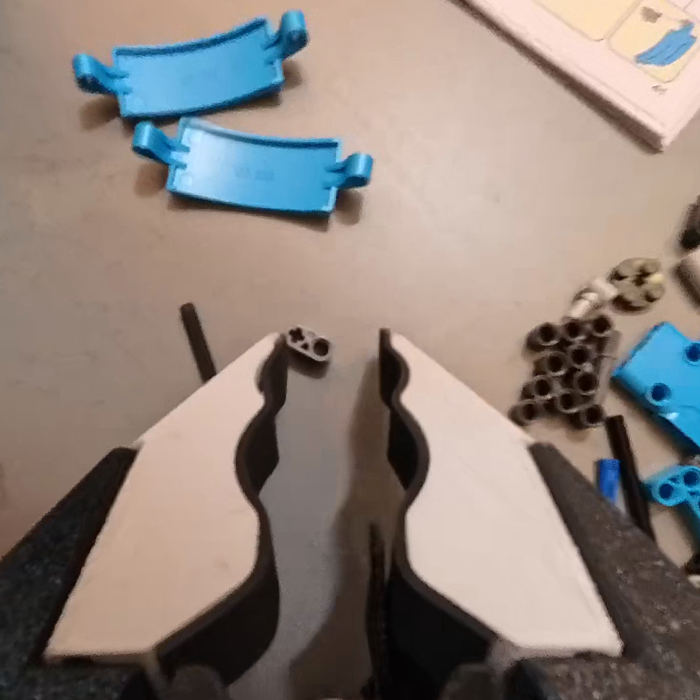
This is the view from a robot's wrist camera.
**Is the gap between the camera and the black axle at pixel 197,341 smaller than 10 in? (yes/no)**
Yes.

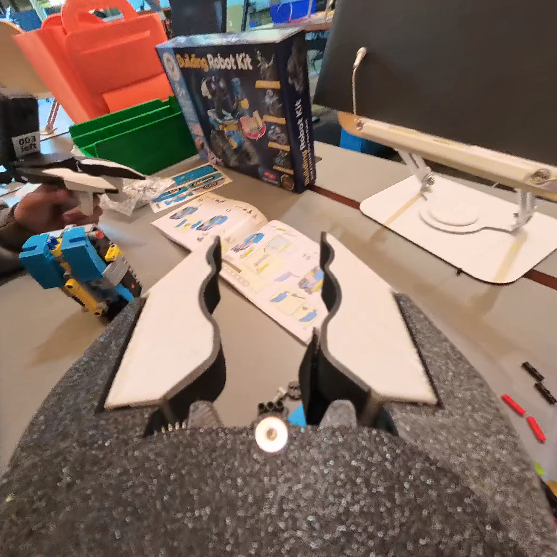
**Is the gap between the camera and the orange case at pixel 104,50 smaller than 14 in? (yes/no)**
No.

